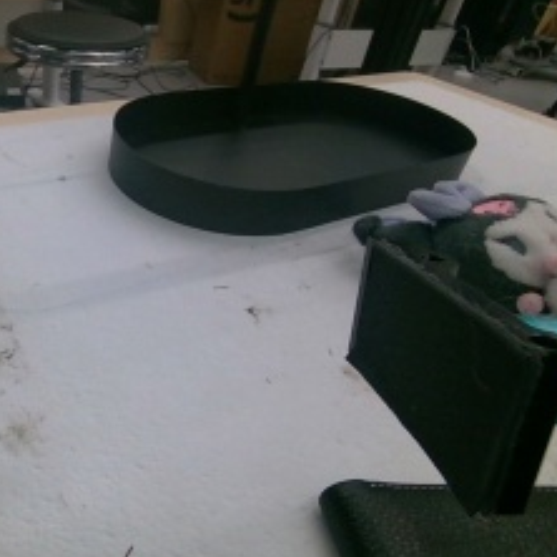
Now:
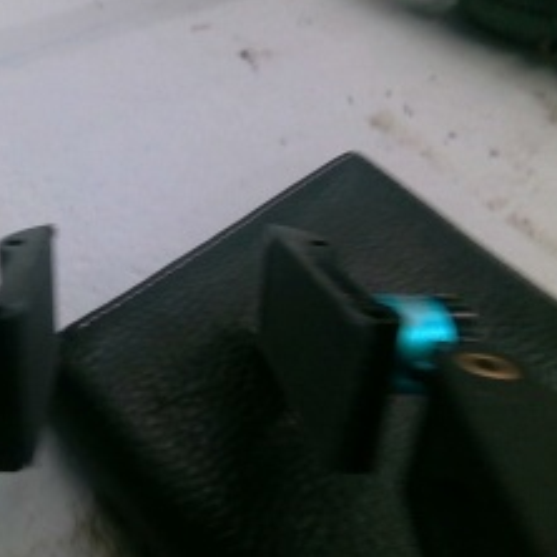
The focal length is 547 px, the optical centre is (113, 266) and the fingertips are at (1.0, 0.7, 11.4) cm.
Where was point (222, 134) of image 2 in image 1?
[222, 370]
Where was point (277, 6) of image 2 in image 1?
[284, 273]
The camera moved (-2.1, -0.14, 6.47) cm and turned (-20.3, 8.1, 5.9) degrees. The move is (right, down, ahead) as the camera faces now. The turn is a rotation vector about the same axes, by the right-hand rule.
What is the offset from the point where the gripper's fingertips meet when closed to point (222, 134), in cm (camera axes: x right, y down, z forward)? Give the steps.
Same point in image 1: (222, 370)
Lens distortion: small
Corrected for the turn = (222, 370) rotated by (20.3, -8.1, -5.9) degrees = (142, 166)
Shift in x = 142 − 222 = -80 px
Pixels from centre = 142 − 113 = 29 px
Depth = (focal length × move right − pixels from centre × move ahead) / shift = (547 × (-2.1) − 29 × 6.47) / (-80) = (-1148.7 − 187.63) / (-80) = -1336.33 / (-80) = 16.7 cm
Right of the camera = (x − centre x) × depth / focal length = (222 − 113) × 16.7 / 547 = 3.3 cm
Down from the camera = (y − centre y) × depth / focal length = (134 − 266) × 16.7 / 547 = -4.0 cm
From the fingertips = (right, down, depth) − fingertips = (3.3, -4.0, 16.7) − (1.0, 0.7, 11.4) = (2.3, -4.7, 5.3) cm
Between the fingers? no
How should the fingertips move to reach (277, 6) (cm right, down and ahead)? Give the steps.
Same point in image 1: (284, 273)
Lens distortion: small
Corrected for the turn = (284, 273) rotated by (20.3, -8.1, -5.9) degrees = (199, 60)
Shift in x = 199 − 277 = -78 px
Pixels from centre = 199 − 113 = 86 px
Depth = (focal length × move right − pixels from centre × move ahead) / shift = (547 × (-2.1) − 86 × 6.47) / (-78) = (-1148.7 − 556.42) / (-78) = -1705.12 / (-78) = 21.9 cm
Right of the camera = (x − centre x) × depth / focal length = (277 − 113) × 21.9 / 547 = 6.6 cm
Down from the camera = (y − centre y) × depth / focal length = (6 − 266) × 21.9 / 547 = -10.4 cm
From the fingertips = (right, down, depth) − fingertips = (6.6, -10.4, 21.9) − (1.0, 0.7, 11.4) = (5.6, -11.1, 10.5) cm
Between the fingers? no
